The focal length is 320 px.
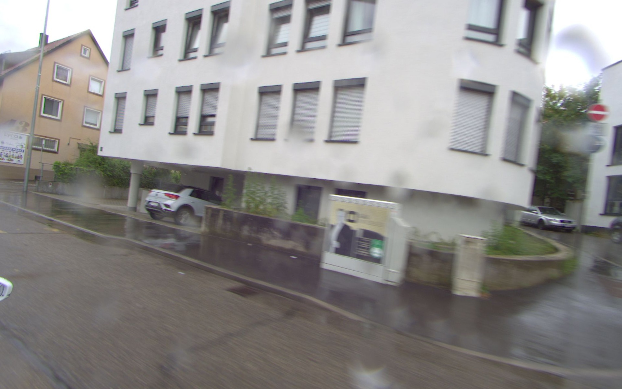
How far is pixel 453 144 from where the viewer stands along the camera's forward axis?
27.6 ft

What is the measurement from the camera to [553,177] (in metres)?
21.3

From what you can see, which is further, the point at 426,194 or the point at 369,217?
the point at 426,194

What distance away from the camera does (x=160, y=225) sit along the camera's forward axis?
1086 centimetres

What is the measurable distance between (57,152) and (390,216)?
98.3 feet

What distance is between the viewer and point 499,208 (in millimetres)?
9685

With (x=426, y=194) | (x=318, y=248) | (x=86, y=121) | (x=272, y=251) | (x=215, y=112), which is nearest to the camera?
(x=318, y=248)

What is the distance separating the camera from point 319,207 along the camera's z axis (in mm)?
10480

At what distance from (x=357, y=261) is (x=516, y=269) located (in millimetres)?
3055

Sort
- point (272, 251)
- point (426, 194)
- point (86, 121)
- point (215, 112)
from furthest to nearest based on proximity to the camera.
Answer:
point (86, 121) → point (215, 112) → point (426, 194) → point (272, 251)

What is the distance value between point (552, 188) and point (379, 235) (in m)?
21.3

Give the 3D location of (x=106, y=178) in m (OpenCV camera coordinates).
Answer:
(-14.45, -1.67, 22.40)

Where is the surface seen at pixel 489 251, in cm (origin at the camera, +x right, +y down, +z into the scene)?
(374, 97, 677)

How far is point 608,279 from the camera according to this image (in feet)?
23.4

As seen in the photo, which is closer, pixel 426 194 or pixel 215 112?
pixel 426 194

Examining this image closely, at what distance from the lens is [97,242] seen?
7.23m

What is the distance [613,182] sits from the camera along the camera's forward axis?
18727 millimetres

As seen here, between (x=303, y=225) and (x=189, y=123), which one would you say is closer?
(x=303, y=225)

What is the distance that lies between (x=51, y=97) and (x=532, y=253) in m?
32.5

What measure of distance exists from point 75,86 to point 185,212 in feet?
74.7

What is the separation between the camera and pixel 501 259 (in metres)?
6.13

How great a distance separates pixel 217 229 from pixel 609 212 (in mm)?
22162

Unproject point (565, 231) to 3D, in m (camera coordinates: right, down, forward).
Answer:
(15.09, 1.65, 19.06)
